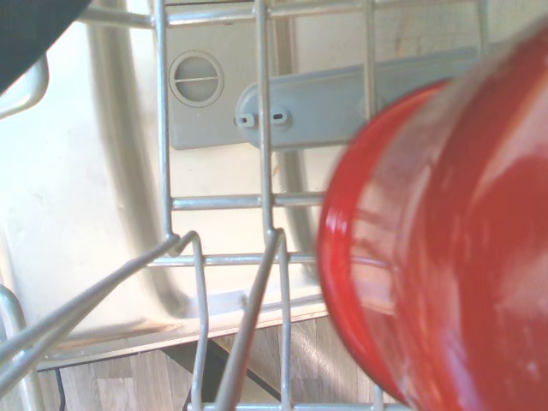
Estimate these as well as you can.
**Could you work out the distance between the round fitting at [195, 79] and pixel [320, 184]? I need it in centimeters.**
around 14.0 cm

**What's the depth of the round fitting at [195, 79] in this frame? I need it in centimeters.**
around 36.2 cm

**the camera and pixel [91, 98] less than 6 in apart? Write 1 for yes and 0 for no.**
0

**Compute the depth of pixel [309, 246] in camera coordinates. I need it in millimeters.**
around 453 mm

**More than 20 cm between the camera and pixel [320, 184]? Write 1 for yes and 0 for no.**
1

